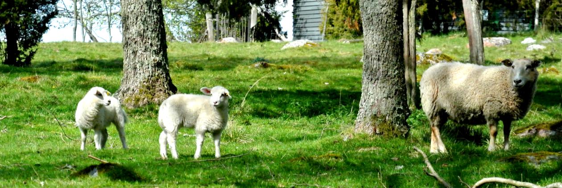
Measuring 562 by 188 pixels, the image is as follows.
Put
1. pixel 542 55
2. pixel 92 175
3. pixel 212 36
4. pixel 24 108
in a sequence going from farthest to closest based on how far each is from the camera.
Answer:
pixel 212 36 > pixel 542 55 > pixel 24 108 > pixel 92 175

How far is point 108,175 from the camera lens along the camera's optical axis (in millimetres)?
7402

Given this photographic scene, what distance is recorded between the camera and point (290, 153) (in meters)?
10.0

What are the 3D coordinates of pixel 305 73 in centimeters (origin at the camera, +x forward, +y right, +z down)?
(2238, 91, -75)

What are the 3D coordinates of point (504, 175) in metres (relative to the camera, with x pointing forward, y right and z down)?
(7.92, 2.92, 1.07)

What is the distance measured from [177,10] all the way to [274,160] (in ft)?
176

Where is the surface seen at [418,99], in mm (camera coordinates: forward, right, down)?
(17500, 3965, 161)

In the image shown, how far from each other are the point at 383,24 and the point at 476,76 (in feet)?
6.20

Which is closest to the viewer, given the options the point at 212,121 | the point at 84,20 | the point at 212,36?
the point at 212,121

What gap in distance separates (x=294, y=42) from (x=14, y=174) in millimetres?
27363

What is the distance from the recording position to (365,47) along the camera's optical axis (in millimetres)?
11336

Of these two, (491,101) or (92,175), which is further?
(491,101)

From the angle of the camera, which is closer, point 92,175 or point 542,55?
point 92,175

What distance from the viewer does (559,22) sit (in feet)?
135

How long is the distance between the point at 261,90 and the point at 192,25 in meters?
48.8

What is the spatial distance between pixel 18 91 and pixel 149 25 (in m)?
4.48

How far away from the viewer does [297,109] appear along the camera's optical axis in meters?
16.4

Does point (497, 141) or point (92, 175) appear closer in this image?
point (92, 175)

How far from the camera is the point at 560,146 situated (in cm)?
1067

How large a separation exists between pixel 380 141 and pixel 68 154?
528 centimetres

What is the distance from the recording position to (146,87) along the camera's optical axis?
1509cm

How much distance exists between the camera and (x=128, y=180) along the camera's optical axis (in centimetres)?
738

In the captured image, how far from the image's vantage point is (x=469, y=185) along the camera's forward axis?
7004mm
